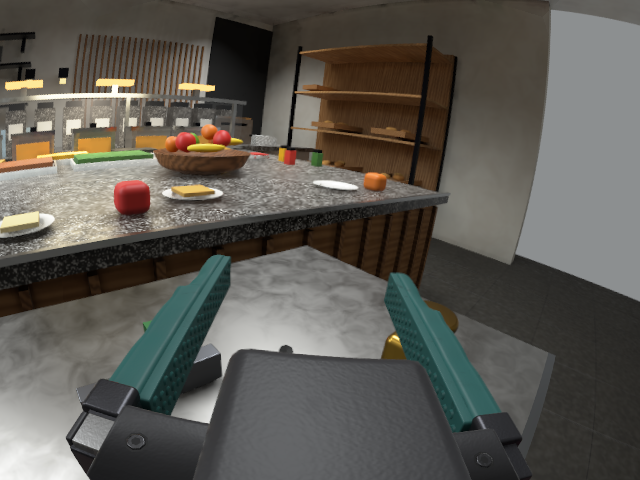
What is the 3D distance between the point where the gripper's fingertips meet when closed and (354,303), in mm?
603

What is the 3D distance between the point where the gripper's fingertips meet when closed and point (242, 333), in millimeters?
469

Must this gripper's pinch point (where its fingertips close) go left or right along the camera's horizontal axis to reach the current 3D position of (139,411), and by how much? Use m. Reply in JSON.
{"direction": "left", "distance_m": 0.031}

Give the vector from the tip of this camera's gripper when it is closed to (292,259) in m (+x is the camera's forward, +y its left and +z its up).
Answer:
(0.790, 0.075, -0.036)

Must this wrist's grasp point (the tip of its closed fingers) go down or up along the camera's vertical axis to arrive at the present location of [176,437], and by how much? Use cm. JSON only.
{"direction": "down", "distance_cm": 1.7}

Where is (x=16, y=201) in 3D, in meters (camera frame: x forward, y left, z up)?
(0.980, 1.297, 0.165)

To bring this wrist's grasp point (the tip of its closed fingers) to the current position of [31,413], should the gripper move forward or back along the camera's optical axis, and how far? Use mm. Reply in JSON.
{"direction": "forward", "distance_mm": 123}

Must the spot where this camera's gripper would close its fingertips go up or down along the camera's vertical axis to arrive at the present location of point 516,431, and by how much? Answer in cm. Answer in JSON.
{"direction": "down", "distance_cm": 3.0}

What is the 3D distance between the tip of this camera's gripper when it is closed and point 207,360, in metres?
0.349

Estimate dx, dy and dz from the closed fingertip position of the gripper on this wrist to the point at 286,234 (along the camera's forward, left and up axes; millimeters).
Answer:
(1113, 125, 42)

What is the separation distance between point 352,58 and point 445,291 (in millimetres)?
3628

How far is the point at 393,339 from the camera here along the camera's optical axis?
0.281m

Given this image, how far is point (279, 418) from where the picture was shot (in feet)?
0.116

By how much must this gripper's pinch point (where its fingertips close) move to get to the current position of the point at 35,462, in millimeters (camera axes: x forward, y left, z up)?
(60, 343, -252)

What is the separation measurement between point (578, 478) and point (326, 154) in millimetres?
5314

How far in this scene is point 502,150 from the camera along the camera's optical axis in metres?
3.585

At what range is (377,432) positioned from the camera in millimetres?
35

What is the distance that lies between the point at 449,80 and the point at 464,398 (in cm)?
455.8

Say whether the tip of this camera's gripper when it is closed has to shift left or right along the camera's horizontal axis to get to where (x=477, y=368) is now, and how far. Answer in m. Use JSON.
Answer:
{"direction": "right", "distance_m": 0.304}

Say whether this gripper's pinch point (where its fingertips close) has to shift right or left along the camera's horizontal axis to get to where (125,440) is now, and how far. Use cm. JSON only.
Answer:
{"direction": "left", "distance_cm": 3.1}
